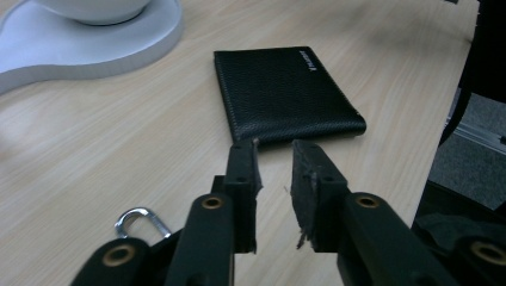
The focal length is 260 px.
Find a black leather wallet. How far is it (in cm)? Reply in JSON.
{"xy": [285, 100], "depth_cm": 20.2}
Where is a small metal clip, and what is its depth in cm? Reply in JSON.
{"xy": [136, 212], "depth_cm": 15.5}
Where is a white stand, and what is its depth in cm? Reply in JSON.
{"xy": [55, 48], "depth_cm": 22.6}
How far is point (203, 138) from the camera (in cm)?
19.5
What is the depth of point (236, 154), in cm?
9.4
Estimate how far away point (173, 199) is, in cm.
16.4
